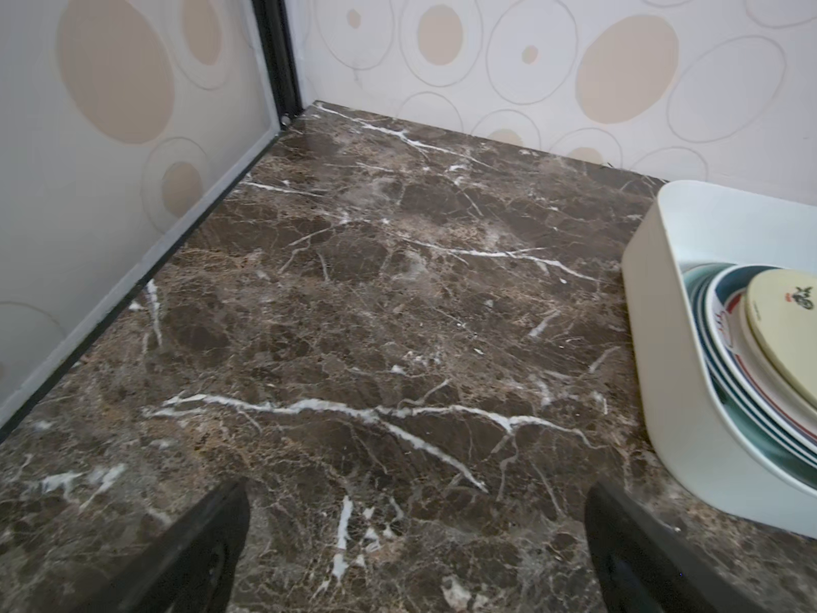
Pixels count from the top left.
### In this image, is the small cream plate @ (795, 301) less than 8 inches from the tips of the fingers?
no

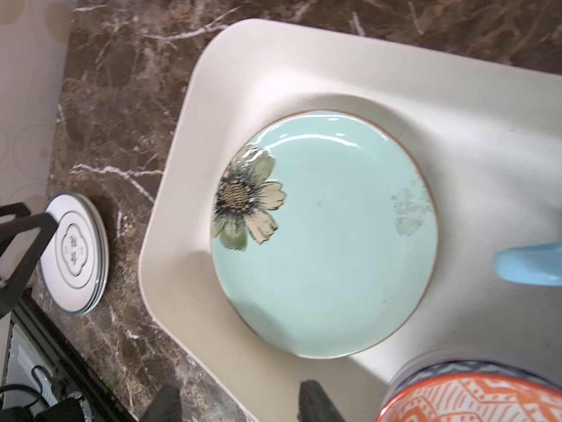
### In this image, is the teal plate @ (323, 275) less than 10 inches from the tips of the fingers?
yes

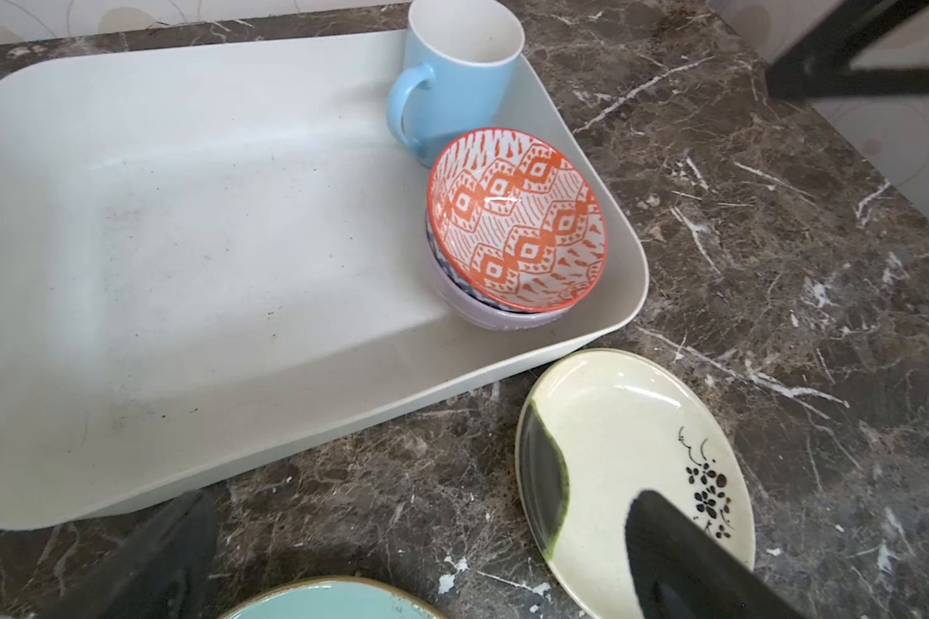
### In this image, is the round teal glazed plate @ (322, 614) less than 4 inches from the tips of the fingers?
no

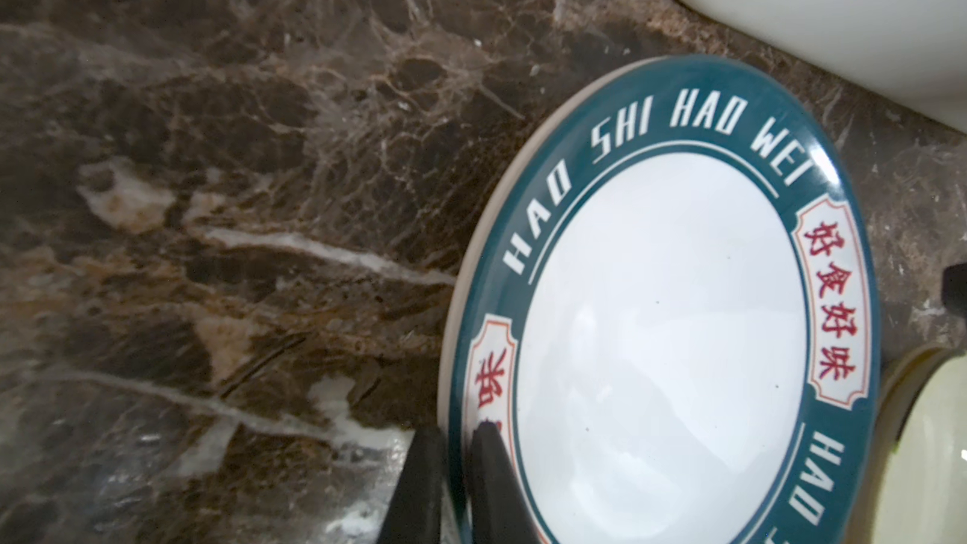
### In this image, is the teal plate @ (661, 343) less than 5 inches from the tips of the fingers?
yes

